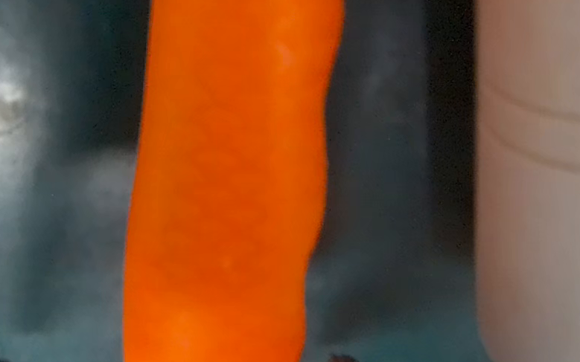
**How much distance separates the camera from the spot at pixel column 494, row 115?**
69 millimetres

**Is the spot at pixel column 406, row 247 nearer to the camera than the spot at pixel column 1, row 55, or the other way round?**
The spot at pixel column 1, row 55

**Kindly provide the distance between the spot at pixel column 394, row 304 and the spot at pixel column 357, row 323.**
8 millimetres

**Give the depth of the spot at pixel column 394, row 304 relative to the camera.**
106 millimetres

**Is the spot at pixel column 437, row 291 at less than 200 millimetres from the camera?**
Yep

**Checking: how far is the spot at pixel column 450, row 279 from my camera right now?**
105 millimetres

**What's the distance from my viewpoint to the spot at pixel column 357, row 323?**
108 millimetres

